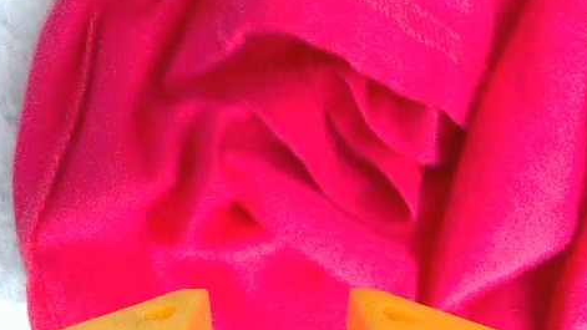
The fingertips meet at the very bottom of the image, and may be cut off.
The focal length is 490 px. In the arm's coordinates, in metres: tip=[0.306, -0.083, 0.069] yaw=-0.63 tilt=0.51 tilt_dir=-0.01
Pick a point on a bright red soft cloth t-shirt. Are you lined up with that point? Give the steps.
Bright red soft cloth t-shirt: at (367, 122)
Spot straight below the gripper: (218, 247)
Offset right in the picture: about 0.039 m
Offset up in the picture: about 0.032 m
Picture right, in the arm's axes = (cos(yaw), sin(yaw)) = (cos(-0.63), sin(-0.63)) = (0.808, -0.589)
Picture up, in the arm's axes = (-sin(yaw), cos(yaw)) = (0.589, 0.808)
Move = offset right * picture right + offset up * picture up = 0.039 * (0.808, -0.589) + 0.032 * (0.589, 0.808) = (0.050, 0.003) m
Target = tip + move = (0.306, -0.083) + (0.050, 0.003) = (0.356, -0.080) m
Length of the move = sqrt(0.050^2 + 0.003^2) = 0.050 m
Lined up (within 0.02 m)? 0.050 >= 0.02, so no
